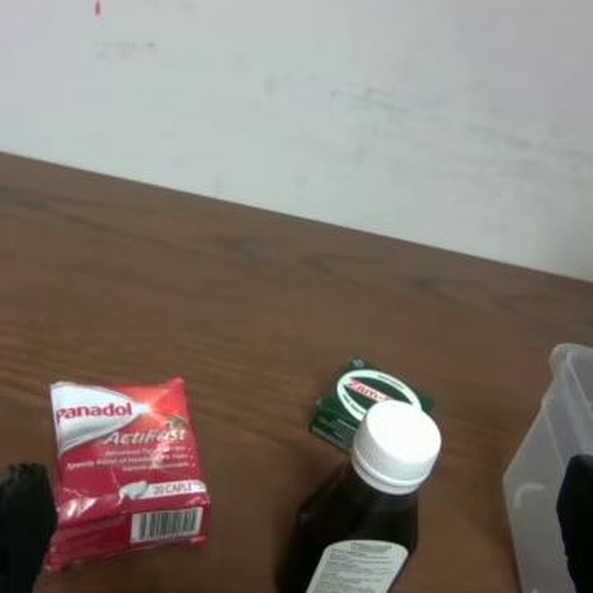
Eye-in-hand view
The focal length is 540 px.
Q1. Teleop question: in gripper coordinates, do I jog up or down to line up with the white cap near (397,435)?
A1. down

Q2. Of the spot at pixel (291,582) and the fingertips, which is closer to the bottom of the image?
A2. the spot at pixel (291,582)

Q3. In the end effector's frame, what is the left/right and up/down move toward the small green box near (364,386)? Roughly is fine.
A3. right 5cm, then down 13cm

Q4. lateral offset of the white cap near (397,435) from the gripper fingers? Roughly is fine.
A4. right 4cm

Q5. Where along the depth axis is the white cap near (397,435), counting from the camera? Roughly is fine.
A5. 19cm

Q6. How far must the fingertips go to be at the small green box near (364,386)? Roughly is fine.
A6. 26cm

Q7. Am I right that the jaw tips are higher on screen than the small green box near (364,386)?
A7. no

